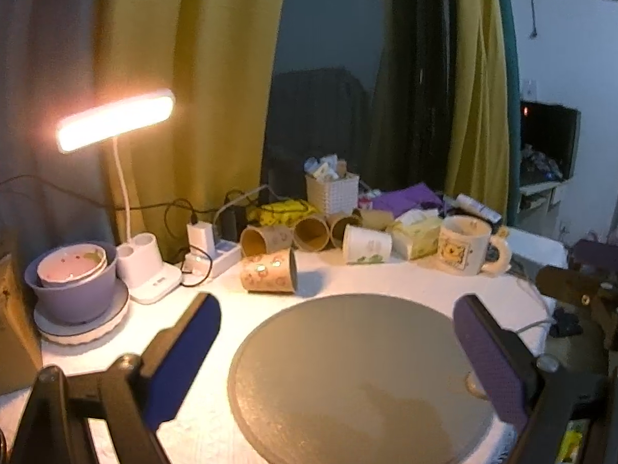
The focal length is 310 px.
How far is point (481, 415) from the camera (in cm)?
25.3
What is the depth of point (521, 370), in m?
0.071
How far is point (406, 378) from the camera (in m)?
0.316
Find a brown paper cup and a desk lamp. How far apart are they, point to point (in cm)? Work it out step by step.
Brown paper cup: pixel (266, 273), depth ≈ 46.3 cm
Desk lamp: pixel (145, 273), depth ≈ 45.3 cm
Gap in the image plane ≈ 21.7 cm
Depth gap = 46.3 - 45.3 = 1.0 cm
Distance = √(gap in the image plane² + depth gap²) = √(21.7² + 1.0²) = 21.7 cm
